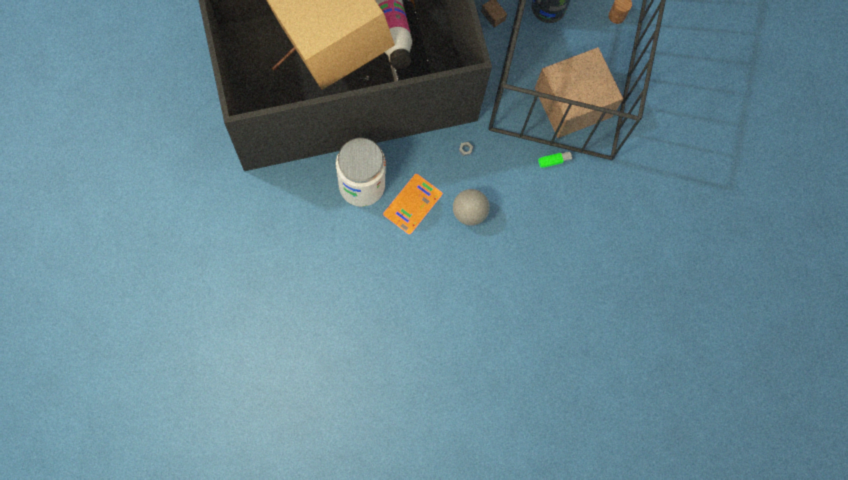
[request] Estimate the camera's range to the plug at [554, 159]. Round it.
[reply] ~5 feet.
[request] camera to the box at [581, 86] distance pls
Round it.
[reply] ~5 feet.
[request] What's the distance from my viewpoint to the point at [606, 363]? Round it.
[reply] ~5 feet.
[request] Depth estimate for the jar at [361, 171], please. Round it.
[reply] ~5 feet.
